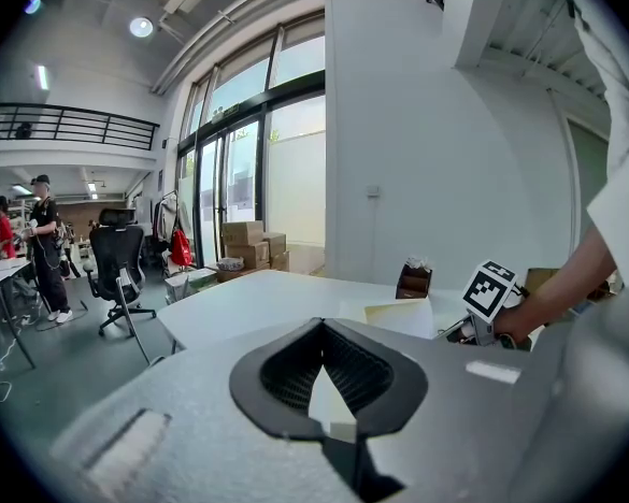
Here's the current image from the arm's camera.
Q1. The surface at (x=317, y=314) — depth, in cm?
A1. Maybe 47.1 cm.

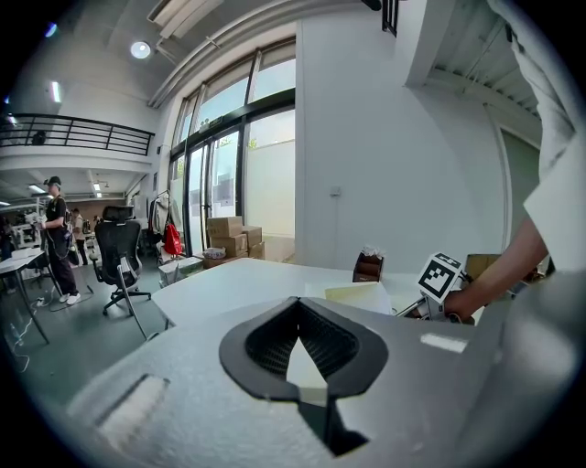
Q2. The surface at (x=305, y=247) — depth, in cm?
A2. Maybe 130.9 cm.

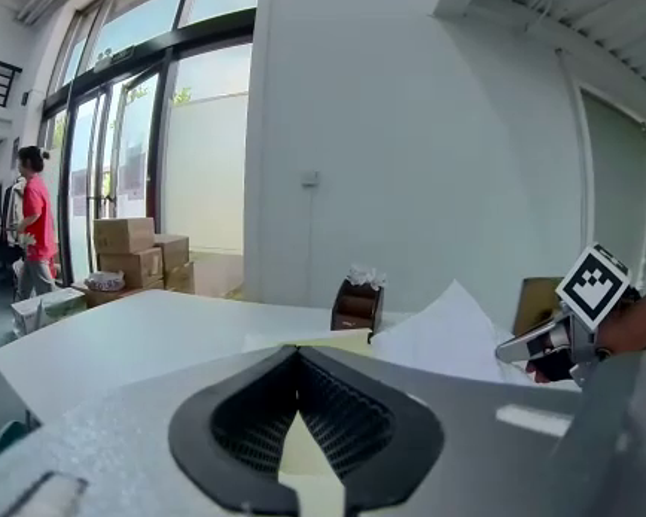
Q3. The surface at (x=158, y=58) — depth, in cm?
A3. Maybe 126.3 cm.

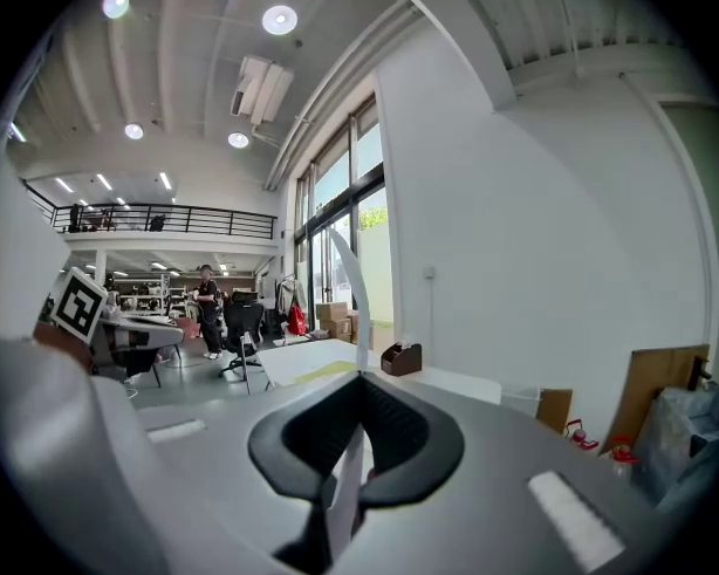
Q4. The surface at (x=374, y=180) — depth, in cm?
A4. Maybe 209.9 cm.

